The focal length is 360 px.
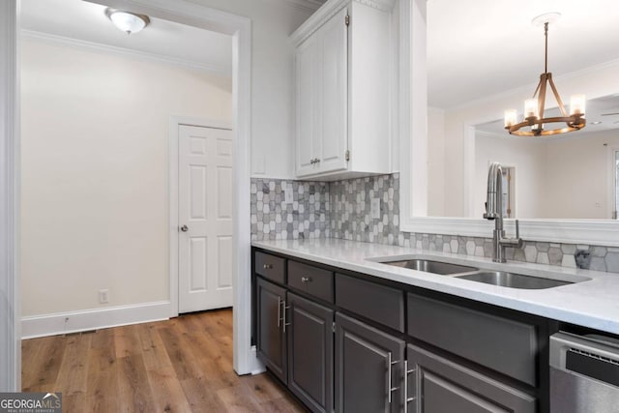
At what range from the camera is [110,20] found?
2924mm

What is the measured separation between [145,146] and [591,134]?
6.27 metres

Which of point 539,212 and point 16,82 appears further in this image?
point 539,212

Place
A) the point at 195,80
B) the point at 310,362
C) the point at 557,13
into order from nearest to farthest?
the point at 310,362 → the point at 557,13 → the point at 195,80

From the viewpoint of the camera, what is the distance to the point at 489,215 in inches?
59.6

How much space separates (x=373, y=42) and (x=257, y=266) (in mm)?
1562

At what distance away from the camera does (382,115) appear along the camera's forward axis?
218cm

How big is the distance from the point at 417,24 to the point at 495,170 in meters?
1.08

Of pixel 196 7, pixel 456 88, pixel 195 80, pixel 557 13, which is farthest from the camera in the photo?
pixel 456 88

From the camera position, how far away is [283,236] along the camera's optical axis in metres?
2.60

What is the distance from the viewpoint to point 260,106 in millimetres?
2539

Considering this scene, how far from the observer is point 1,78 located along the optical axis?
173 cm

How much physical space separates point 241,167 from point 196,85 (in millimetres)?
1843

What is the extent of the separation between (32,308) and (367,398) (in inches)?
122

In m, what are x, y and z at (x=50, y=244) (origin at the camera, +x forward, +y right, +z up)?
(3.15, -2.25, -0.33)

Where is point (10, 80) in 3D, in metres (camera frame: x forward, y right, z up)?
(1.75, -1.45, 0.61)

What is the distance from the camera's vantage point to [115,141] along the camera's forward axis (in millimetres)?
3400

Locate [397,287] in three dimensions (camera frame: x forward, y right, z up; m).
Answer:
(1.27, 0.31, -0.29)

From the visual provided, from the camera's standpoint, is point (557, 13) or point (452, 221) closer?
point (452, 221)

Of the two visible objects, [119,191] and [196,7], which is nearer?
[196,7]

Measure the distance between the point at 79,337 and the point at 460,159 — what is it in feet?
17.6

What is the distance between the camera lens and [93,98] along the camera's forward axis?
3312 millimetres

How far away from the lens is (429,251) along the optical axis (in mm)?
1917
